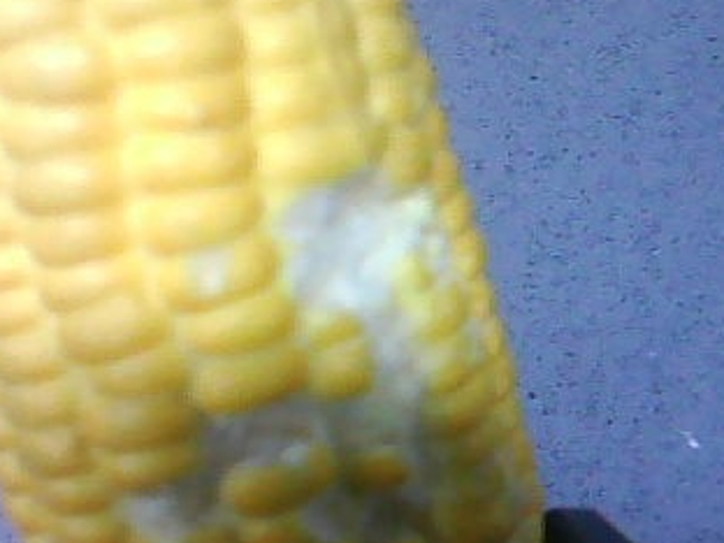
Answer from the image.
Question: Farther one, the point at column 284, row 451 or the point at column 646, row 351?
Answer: the point at column 646, row 351

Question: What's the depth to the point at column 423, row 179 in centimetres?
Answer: 8.7 cm

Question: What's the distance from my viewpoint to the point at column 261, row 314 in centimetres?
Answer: 8.2 cm

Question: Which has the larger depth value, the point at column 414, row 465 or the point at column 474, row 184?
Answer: the point at column 474, row 184

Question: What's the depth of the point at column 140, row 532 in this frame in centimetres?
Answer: 8.7 cm

